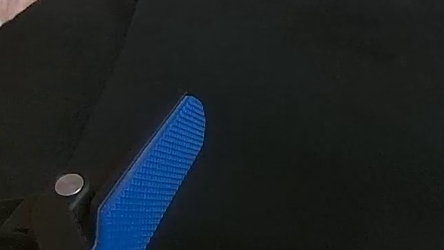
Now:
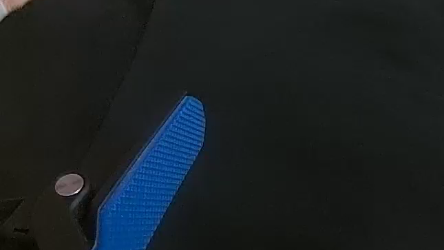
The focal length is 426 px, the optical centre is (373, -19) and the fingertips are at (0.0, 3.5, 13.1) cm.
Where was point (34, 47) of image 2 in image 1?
[23, 56]
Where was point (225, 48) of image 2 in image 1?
[202, 49]
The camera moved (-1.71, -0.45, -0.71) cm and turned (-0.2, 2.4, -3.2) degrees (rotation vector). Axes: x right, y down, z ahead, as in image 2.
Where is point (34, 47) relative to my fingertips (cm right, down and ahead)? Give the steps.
Same point in image 1: (23, 56)
Lens distortion: too large to triangulate
Estimated depth: about 15.0 cm
Right of the camera: about -15.8 cm
Down from the camera: about 3.1 cm
From the fingertips = (right, down, depth) - fingertips = (-15.8, 3.1, 15.0) - (0.0, 3.5, 13.1) = (-15.8, -0.4, 1.9) cm
Between the fingers? no
